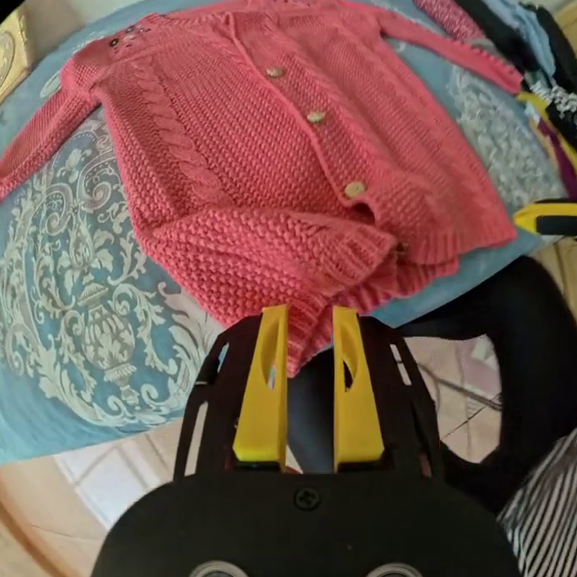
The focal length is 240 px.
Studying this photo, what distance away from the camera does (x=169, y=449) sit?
67.8 centimetres

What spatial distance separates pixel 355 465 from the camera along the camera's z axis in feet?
0.179

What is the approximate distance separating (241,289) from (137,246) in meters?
0.120

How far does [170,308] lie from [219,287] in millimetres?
58

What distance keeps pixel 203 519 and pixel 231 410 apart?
0.036 m

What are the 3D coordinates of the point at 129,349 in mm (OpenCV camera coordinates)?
(-148, 51, 191)

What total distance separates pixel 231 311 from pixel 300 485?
0.147 m

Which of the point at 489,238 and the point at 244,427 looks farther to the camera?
the point at 489,238

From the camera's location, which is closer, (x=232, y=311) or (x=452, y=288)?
(x=232, y=311)

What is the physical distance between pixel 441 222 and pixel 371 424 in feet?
0.681

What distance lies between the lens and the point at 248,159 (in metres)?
0.214

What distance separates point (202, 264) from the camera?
17.6 centimetres

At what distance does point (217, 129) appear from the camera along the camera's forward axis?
0.216 m

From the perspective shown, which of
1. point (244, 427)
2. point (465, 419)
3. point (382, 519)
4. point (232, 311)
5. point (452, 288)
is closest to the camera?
point (382, 519)

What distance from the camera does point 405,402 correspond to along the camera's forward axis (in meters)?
0.069

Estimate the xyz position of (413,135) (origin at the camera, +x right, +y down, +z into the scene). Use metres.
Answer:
(0.148, -0.195, 0.241)

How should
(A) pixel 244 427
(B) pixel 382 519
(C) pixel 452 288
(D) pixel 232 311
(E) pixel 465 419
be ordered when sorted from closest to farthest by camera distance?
(B) pixel 382 519 < (A) pixel 244 427 < (D) pixel 232 311 < (C) pixel 452 288 < (E) pixel 465 419

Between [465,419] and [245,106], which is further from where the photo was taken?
[465,419]

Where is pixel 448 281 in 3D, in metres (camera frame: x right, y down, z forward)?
(0.178, -0.013, 0.231)

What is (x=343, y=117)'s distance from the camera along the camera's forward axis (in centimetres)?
22.4

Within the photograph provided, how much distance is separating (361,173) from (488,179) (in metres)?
0.202

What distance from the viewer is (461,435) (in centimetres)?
76.6

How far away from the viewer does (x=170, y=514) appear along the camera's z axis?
3.6cm
